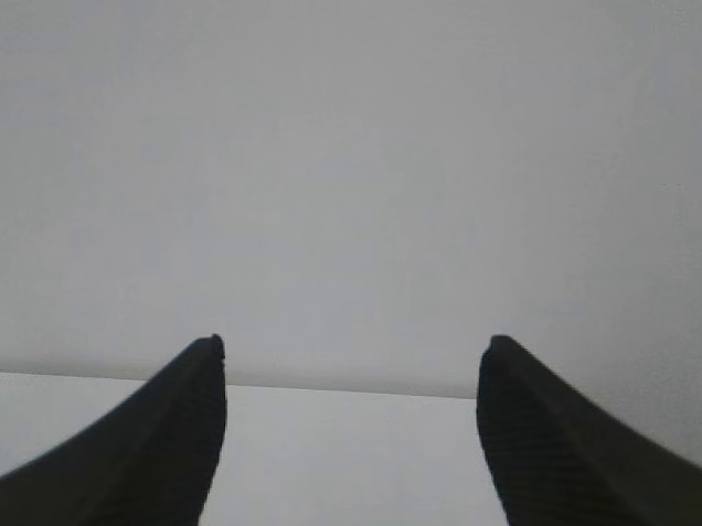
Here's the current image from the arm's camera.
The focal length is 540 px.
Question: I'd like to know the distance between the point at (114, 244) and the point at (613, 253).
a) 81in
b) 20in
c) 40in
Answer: b)

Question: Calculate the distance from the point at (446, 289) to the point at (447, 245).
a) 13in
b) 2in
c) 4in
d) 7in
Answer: b)

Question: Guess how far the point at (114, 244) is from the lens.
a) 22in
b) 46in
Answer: a)

